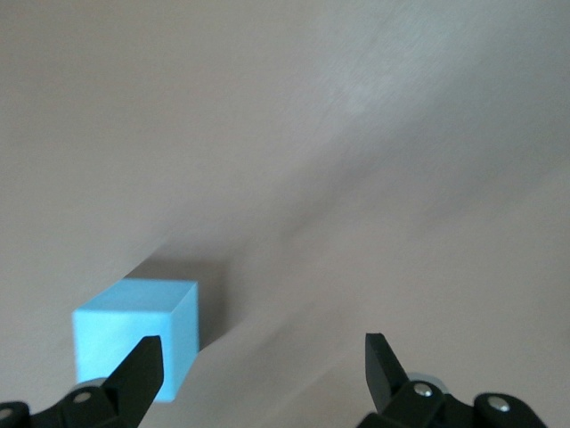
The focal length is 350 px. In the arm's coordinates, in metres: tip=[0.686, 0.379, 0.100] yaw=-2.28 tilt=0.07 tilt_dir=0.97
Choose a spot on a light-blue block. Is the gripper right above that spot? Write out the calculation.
Light-blue block: pixel (135, 309)
Going straight down, the gripper lands at: (280, 276)
Error right in the picture ≈ -0.086 m
Error up in the picture ≈ -0.004 m
Picture right, in the arm's axes = (cos(yaw), sin(yaw)) = (cos(-2.28), sin(-2.28)) = (-0.651, -0.759)
Picture up, in the arm's axes = (-sin(yaw), cos(yaw)) = (0.759, -0.651)
Move = error right × picture right + error up × picture up = -0.086 × (-0.651, -0.759) + (-0.004) × (0.759, -0.651) = (0.053, 0.068) m
Target = tip + move = (0.686, 0.379) + (0.053, 0.068) = (0.739, 0.447) m
Distance to move = √(0.053² + 0.068²) = 0.086 m
Lined up (within 0.02 m)? 0.086 ≥ 0.02, so no
